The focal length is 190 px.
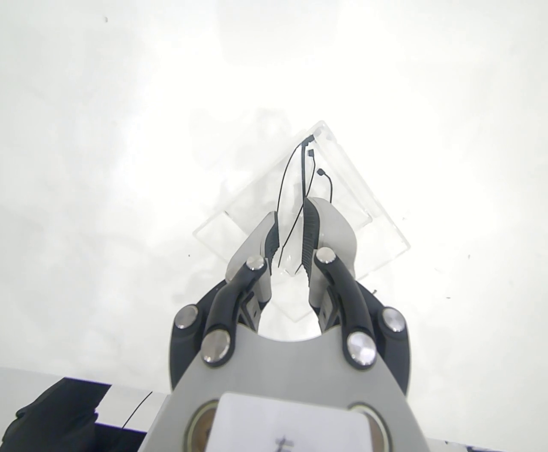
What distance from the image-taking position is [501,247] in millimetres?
168

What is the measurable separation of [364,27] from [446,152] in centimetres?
9.8

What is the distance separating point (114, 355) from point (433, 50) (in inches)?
14.51

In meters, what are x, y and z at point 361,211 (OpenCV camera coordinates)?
(0.056, 0.000, 0.150)

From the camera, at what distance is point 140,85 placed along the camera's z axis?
116mm

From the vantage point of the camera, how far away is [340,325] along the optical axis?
0.06 m

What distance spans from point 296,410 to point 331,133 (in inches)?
5.26

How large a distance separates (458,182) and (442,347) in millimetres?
187

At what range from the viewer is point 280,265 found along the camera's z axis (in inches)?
6.47

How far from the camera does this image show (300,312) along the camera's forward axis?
0.603 feet

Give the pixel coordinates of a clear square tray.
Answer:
(377, 222)

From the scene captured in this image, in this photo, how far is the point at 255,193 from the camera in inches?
5.59

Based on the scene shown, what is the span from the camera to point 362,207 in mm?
149

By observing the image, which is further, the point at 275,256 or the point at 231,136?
the point at 275,256

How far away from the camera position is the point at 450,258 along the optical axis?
0.17m

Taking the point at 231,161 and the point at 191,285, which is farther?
the point at 191,285

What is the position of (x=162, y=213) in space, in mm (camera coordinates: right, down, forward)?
(-97, 2, 144)
